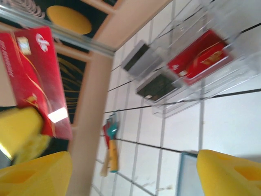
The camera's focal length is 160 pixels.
**Q: in the gripper frame, how should the end effector translate to align with the white-grey striped card at pixel x=139, y=59? (in millimeters) A rough figure will do.**
right 14, up 0

**Q: in the gripper frame, how should the end effector translate to align with the red card at pixel x=199, y=57? (in millimeters) A rough figure will do.**
right 104, up 21

**Q: in the gripper frame, how should the end effector translate to align with the held card at pixel x=33, y=78? (in millimeters) A rough figure will do.**
left 76, up 33

**Compute the distance between the fingertips and the dark card at pixel x=157, y=87. (in millimeters) A rough figure will do. Leave out the unit.**
241

**how much further does the gripper need to advance to be level with the red card at pixel x=199, y=57
(in millimeters) A rough figure will do. Leave out the unit.**
182

